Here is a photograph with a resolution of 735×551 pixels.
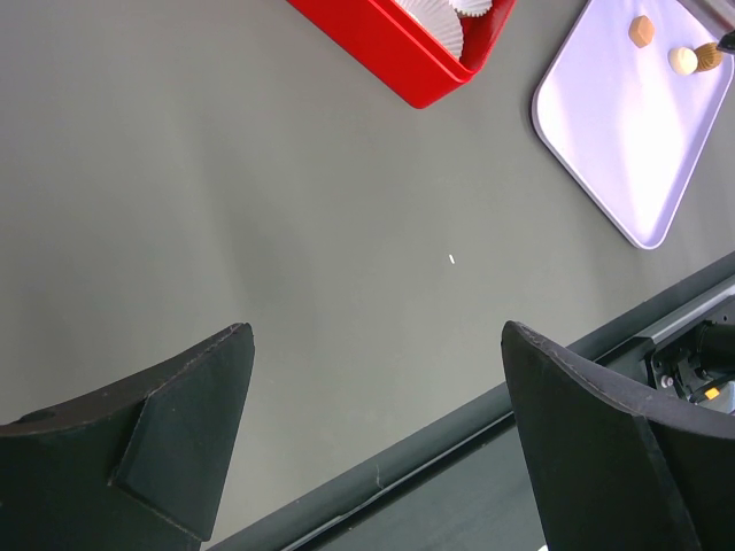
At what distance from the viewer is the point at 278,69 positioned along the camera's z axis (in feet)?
0.99

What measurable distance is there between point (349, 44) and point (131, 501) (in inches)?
12.38

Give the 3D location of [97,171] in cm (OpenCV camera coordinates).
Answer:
(-15.9, -6.0, 25.5)

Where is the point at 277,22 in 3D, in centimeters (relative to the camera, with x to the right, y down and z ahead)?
(-6.5, -17.3, 30.3)

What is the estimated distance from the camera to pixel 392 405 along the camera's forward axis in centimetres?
34.0

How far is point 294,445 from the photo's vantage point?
0.30 m

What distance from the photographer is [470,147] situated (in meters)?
0.38

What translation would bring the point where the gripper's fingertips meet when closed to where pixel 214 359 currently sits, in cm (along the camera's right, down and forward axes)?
(-4.2, 0.2, -3.4)

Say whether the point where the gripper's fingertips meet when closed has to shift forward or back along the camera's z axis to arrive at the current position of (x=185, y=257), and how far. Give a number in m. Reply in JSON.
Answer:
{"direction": "forward", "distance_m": 0.127}

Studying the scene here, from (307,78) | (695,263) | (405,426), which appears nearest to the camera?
(307,78)

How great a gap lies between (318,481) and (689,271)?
1.581ft

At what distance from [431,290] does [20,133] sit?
0.28 metres

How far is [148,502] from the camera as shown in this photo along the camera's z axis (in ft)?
0.27

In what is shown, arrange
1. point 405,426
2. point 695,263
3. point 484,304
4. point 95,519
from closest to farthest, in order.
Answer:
point 95,519, point 405,426, point 484,304, point 695,263

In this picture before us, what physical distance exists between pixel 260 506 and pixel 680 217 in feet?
1.74

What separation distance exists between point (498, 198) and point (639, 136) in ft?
0.70

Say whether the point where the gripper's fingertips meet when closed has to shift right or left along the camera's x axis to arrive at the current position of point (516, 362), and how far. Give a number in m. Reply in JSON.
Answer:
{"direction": "right", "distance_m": 0.041}

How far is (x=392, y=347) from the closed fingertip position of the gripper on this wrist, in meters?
0.19

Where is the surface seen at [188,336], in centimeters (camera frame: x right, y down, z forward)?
(-11.4, 3.7, 27.6)

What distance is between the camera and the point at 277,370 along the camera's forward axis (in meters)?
0.30

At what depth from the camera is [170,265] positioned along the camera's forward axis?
0.27 metres

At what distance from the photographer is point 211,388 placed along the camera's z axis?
113 mm

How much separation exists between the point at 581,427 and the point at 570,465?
11 millimetres

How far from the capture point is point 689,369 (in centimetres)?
48.7

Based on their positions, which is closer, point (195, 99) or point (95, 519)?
point (95, 519)

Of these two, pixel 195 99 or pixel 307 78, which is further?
pixel 307 78

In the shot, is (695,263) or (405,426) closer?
(405,426)
